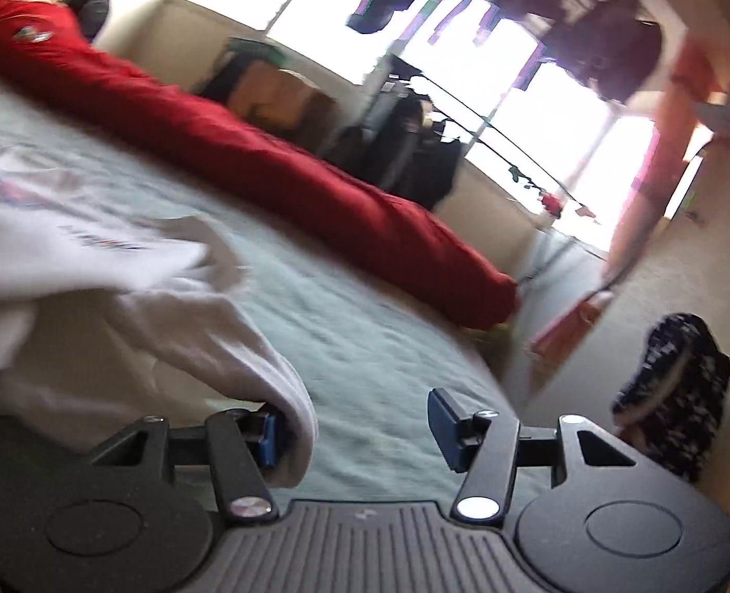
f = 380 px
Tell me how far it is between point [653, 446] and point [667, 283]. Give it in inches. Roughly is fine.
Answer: 35 in
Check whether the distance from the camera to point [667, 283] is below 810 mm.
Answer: no
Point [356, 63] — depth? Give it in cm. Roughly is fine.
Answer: 228 cm
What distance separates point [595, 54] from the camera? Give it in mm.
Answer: 1355 mm
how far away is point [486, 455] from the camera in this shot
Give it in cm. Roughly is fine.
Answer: 7 cm
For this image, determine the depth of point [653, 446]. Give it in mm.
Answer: 829 mm
